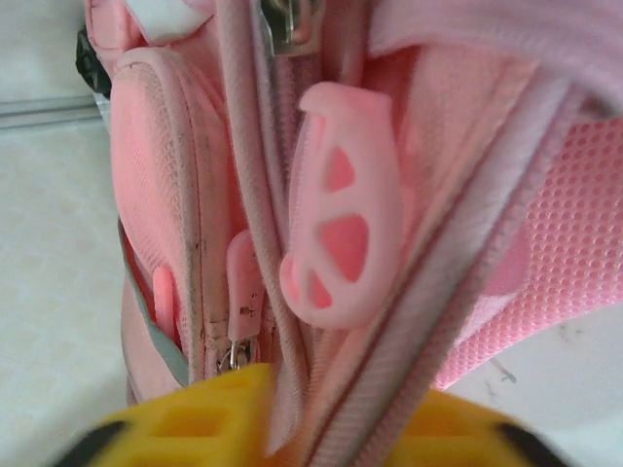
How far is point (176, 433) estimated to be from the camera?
0.212 feet

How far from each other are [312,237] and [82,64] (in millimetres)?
539

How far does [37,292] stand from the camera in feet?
1.769

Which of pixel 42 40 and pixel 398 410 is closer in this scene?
pixel 398 410

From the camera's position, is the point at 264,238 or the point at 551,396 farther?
the point at 551,396

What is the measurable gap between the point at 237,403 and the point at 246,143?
0.165 feet

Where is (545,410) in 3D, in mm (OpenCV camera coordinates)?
(98, 73, 159)

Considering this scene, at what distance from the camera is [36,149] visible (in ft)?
1.902

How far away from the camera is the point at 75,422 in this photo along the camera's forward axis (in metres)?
0.528

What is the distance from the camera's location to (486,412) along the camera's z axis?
0.068 m

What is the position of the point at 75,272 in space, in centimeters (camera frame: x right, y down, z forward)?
(-35.4, 5.4, 57.1)

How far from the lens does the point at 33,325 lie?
1.734 feet

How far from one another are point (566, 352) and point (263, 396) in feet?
0.418

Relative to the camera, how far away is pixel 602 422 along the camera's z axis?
142mm

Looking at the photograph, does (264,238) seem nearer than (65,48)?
Yes

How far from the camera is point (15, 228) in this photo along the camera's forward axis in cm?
54.3

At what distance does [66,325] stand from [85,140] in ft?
0.966
